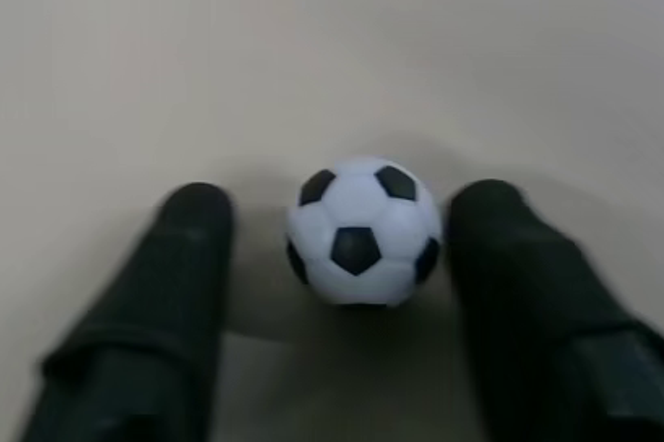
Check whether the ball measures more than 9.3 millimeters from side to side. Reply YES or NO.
YES.
